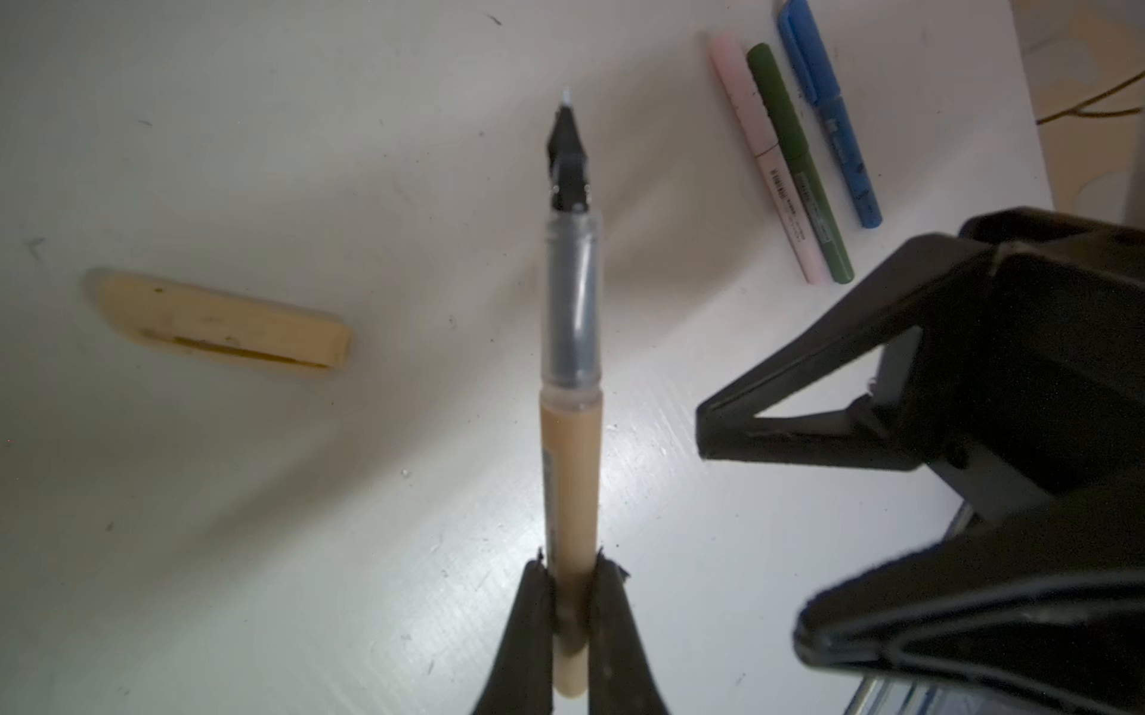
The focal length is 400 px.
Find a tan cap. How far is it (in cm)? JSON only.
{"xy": [222, 322], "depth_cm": 11.4}
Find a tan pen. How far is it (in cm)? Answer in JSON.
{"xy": [570, 471], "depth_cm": 7.2}
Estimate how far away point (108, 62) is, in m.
0.111
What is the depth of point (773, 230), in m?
0.229
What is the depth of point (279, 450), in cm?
12.7
